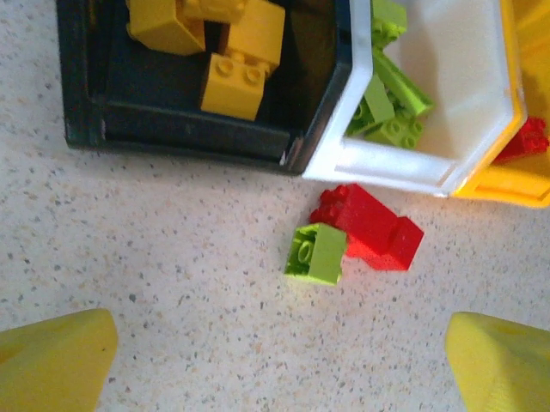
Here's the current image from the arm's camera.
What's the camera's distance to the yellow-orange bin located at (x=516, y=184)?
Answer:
Roughly 26.0 cm
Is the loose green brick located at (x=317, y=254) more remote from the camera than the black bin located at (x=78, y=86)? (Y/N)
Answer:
Y
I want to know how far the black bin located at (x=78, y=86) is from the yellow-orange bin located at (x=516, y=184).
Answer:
Roughly 29.8 cm
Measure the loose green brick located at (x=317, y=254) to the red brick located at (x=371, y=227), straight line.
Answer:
Roughly 4.3 cm
